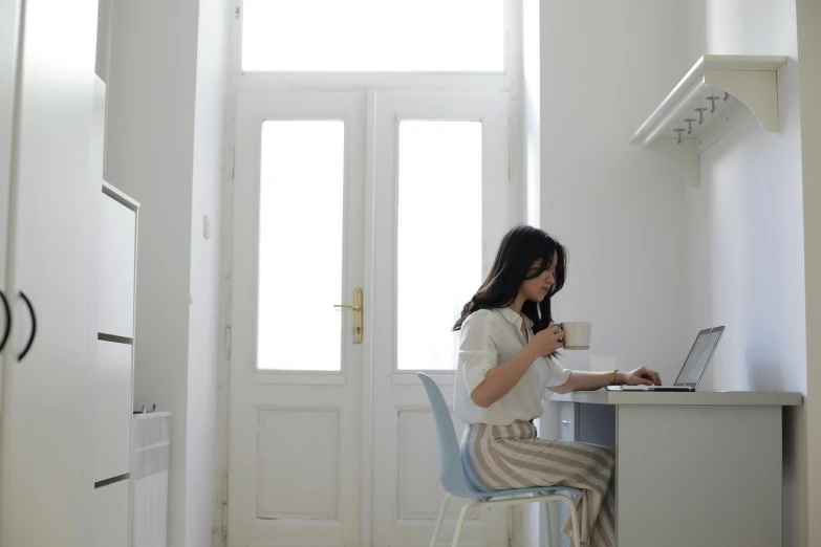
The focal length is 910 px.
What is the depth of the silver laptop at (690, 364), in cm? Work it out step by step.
Edge pixels: (617, 390), (723, 326)
Real span ≈ 36.4 cm
Apparent span = sqrt((723 - 617)^2 + (390 - 326)^2) = 124 px
Distance = focal length * real span / apparent span = 910 * 36.4 / 124 = 267.1 cm
